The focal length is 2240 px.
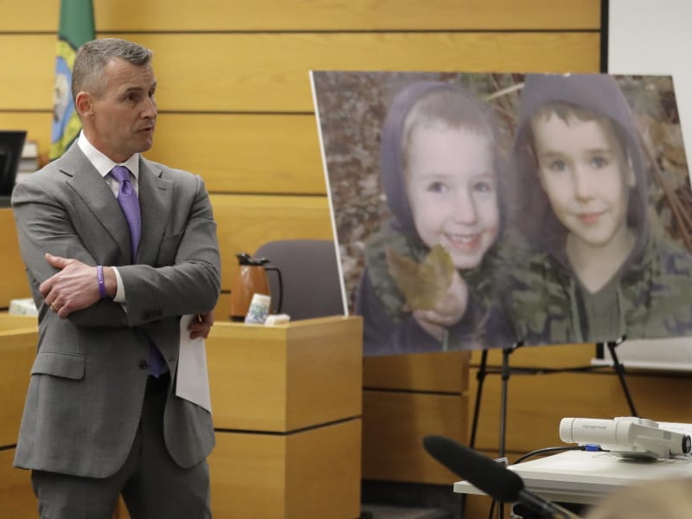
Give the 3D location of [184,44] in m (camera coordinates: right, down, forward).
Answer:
(-0.71, -0.95, 9.92)

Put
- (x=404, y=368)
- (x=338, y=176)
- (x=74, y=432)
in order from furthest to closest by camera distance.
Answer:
(x=404, y=368), (x=338, y=176), (x=74, y=432)

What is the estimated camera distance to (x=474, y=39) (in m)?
9.26

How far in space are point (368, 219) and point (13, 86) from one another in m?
3.58

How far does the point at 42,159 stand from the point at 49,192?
5757 millimetres

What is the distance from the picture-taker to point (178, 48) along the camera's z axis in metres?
9.93

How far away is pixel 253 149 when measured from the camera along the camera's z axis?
9.81 meters

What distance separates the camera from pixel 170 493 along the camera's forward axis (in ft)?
14.3

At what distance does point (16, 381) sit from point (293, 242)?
2076mm

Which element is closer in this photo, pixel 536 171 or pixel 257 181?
pixel 536 171

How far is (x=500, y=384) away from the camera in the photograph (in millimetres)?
9107

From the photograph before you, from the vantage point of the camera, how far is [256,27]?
9.76 metres

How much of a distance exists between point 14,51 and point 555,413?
312 cm

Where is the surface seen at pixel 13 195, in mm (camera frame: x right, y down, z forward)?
(-682, -132, 4596)

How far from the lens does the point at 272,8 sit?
31.8 feet

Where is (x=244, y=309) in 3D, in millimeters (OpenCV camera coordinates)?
(-322, 157, 7091)

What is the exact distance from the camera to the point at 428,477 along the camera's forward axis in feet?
28.3

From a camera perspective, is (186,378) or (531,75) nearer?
(186,378)

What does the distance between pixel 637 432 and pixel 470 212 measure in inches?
147

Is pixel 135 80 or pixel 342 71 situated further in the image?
pixel 342 71

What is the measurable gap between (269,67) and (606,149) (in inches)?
98.1

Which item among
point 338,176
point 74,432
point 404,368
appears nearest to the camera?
point 74,432

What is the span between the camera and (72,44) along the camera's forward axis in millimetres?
9489
